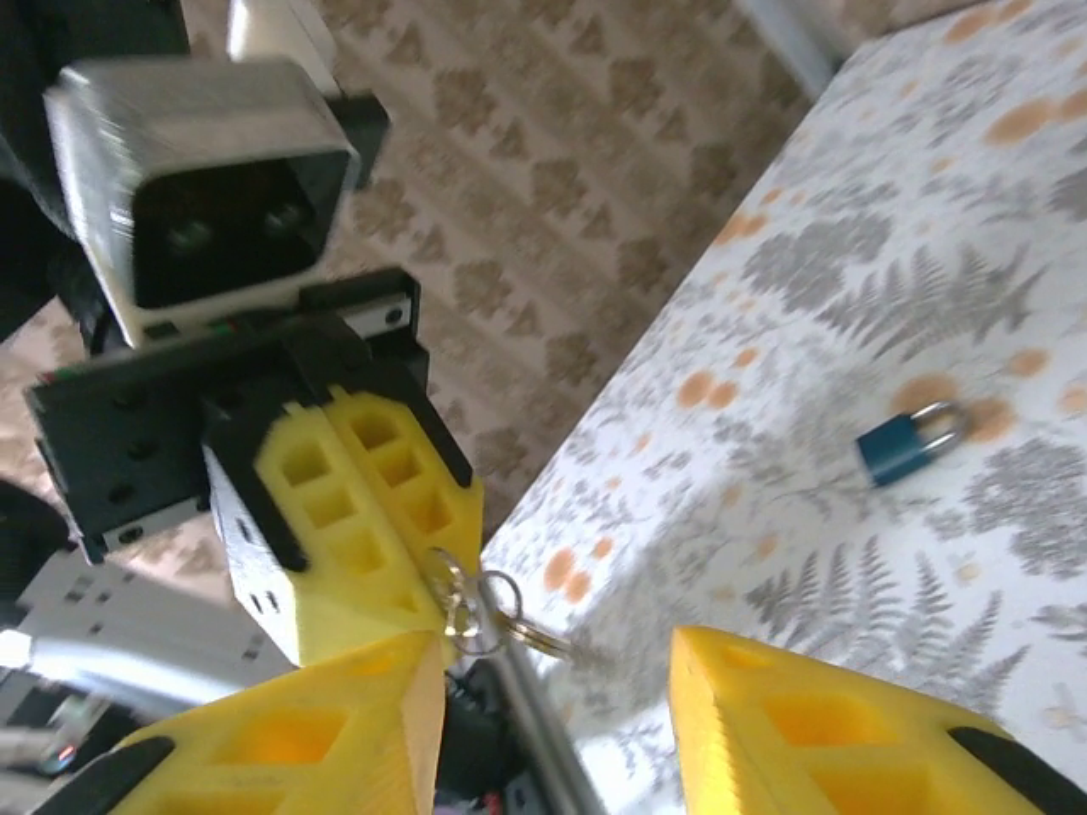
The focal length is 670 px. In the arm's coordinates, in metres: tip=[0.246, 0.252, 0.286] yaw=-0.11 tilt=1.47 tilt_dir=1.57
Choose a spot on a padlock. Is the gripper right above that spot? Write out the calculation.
Padlock: at (902, 447)
Spot straight below the gripper: below the picture
Error right in the picture: about 0.033 m
Error up in the picture: about 0.244 m
Picture right, in the arm's axes = (cos(yaw), sin(yaw)) = (cos(-0.11), sin(-0.11)) = (0.994, -0.110)
Picture up, in the arm's axes = (-sin(yaw), cos(yaw)) = (0.110, 0.994)
Move = error right * picture right + error up * picture up = 0.033 * (0.994, -0.110) + 0.244 * (0.110, 0.994) = (0.060, 0.239) m
Goal = tip + move = (0.246, 0.252) + (0.060, 0.239) = (0.306, 0.491) m
Distance to move = sqrt(0.060^2 + 0.239^2) = 0.246 m
Lined up (within 0.02 m)? 0.246 >= 0.02, so no
